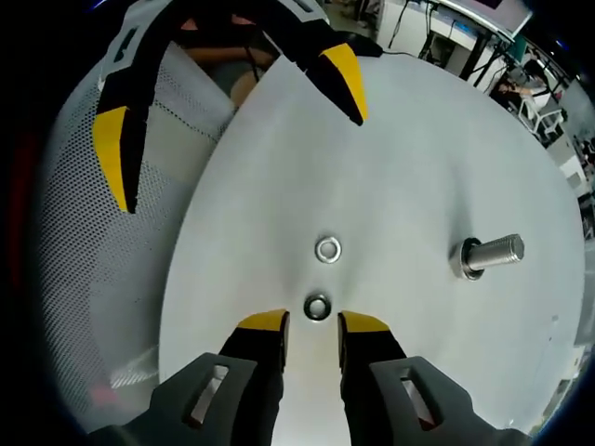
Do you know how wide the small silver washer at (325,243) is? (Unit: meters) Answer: Close to 0.018 m.
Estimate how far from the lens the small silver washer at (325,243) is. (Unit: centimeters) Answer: The small silver washer at (325,243) sits about 14.0 cm away.
